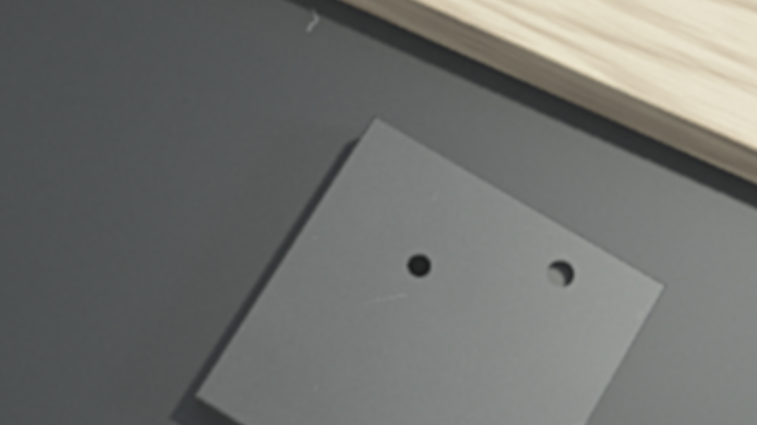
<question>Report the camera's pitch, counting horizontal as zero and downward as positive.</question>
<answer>72°</answer>
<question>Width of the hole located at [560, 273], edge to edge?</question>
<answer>0.006 m</answer>
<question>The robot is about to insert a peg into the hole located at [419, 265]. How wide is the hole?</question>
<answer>0.006 m</answer>
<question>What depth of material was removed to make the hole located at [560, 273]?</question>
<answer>0.004 m</answer>
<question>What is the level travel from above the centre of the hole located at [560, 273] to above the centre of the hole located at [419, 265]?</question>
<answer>0.031 m</answer>
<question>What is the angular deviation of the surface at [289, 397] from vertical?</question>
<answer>90°</answer>
